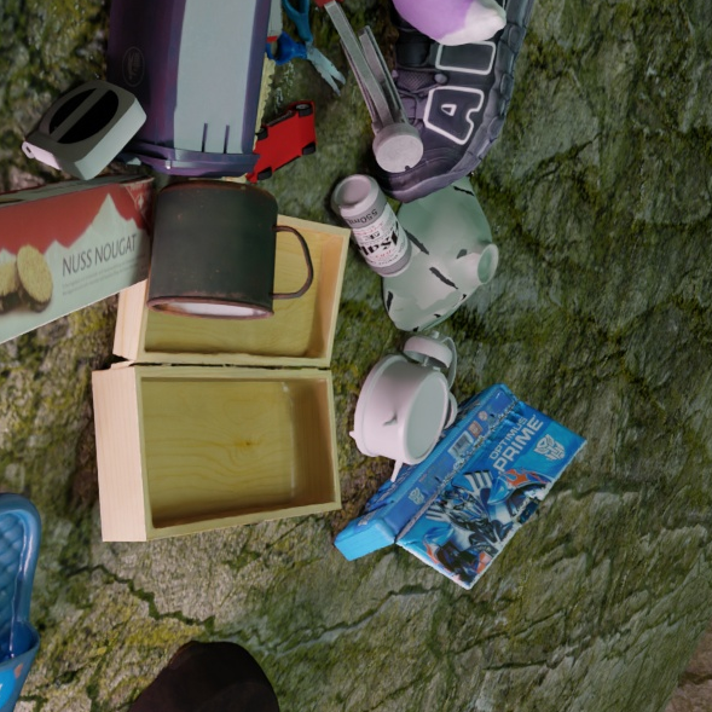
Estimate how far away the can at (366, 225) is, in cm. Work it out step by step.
Edge pixels: (343, 179), (401, 271)
Actual size ~ 9.7 cm
Size in pixels = sqrt((401 - 343)**2 + (271 - 179)**2) = 109 px
Focal length ~ 1110 px
Depth = focal length * actual size / size in pixels = 1110 * 9.7 / 109 = 98.8 cm
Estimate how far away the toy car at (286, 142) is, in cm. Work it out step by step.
Edge pixels: (312, 102), (249, 181)
Actual size ~ 7.9 cm
Size in pixels = sqrt((312 - 249)**2 + (181 - 102)**2) = 101 px
Depth = focal length * actual size / size in pixels = 1110 * 7.9 / 101 = 86.8 cm
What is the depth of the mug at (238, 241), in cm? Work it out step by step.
Edge pixels: (151, 250), (310, 250)
Actual size ~ 10.6 cm
Size in pixels = 310 - 151 = 159 px
Depth = focal length * actual size / size in pixels = 1110 * 10.6 / 159 = 74.0 cm
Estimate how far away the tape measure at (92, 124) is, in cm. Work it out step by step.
Edge pixels: (120, 87), (52, 167)
Actual size ~ 6.5 cm
Size in pixels = sqrt((120 - 52)**2 + (167 - 87)**2) = 105 px
Depth = focal length * actual size / size in pixels = 1110 * 6.5 / 105 = 68.7 cm
